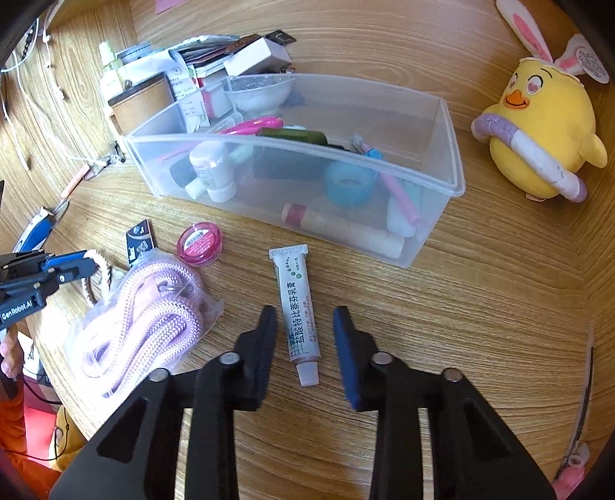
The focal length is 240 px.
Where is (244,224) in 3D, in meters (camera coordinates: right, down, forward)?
(-0.046, -0.024, 0.181)

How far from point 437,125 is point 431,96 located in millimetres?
39

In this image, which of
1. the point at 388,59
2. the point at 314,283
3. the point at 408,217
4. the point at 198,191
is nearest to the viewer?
the point at 408,217

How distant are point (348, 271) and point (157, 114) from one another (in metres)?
0.230

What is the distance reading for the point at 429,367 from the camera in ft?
0.358

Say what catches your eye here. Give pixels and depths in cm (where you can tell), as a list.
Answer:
- bagged pink rope [146,319]
- white ointment tube [296,303]: 12.6 cm
- round pink tin [200,244]: 15.8 cm
- yellow plush chick [542,130]
- clear plastic box [441,127]

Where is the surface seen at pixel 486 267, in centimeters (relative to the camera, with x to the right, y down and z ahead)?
(14.0, 0.9, 14.1)

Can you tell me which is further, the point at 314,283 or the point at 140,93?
the point at 140,93

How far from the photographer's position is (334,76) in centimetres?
18.8

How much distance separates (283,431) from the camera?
9.7cm

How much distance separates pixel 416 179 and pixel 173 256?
0.151 metres

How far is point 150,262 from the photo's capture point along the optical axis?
135 mm

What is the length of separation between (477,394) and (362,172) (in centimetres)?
10.1

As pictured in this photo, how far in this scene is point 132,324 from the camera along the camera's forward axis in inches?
4.37

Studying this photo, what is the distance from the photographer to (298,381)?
11.3 cm

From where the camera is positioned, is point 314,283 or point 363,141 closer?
point 314,283

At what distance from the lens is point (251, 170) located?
0.132 meters

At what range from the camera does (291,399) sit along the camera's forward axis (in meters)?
0.108
